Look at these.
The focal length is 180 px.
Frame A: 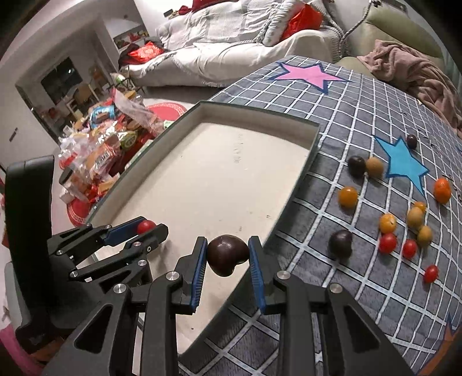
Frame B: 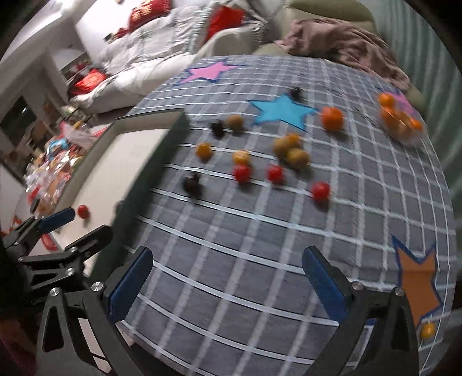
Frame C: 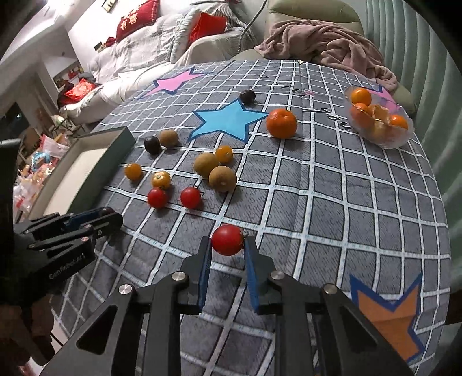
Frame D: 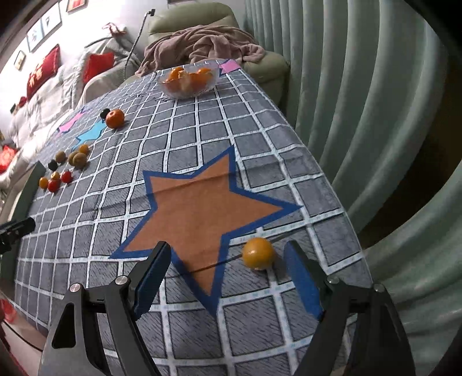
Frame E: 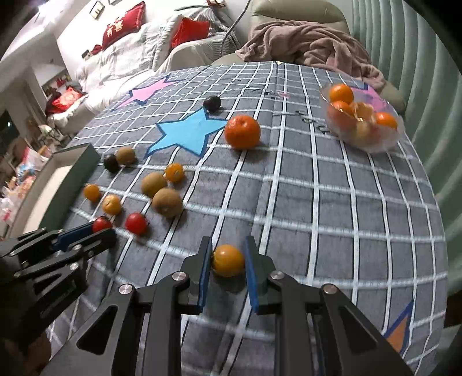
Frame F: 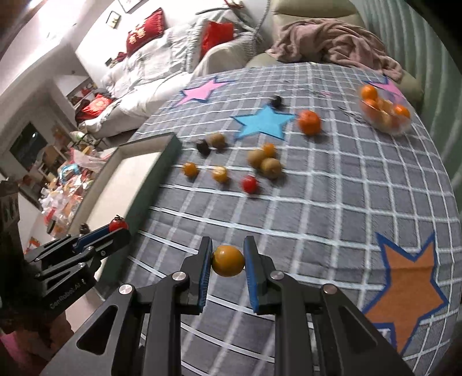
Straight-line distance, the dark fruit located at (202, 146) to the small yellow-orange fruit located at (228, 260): 9 inches.
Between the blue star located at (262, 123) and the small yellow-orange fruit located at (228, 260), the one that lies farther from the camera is the blue star.
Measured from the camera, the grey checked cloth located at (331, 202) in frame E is 5 inches away.
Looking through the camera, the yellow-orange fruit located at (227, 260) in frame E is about 4 inches away.
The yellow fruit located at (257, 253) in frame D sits 4 inches from the camera.
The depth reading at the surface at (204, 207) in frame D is 6 inches.
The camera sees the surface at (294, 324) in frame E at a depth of 2 inches.
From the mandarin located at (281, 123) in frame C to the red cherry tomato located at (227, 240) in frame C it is 6 inches.
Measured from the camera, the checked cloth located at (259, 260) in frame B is 6 inches away.
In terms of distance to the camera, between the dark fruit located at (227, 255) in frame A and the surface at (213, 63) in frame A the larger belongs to the surface at (213, 63) in frame A.
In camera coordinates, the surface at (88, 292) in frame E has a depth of 5 inches.
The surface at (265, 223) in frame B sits 7 inches from the camera.
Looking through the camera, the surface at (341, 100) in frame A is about 10 inches away.
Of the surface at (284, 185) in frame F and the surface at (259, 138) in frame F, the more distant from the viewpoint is the surface at (259, 138) in frame F.
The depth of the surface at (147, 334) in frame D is 3 inches.
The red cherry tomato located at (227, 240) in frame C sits 4 inches from the camera.
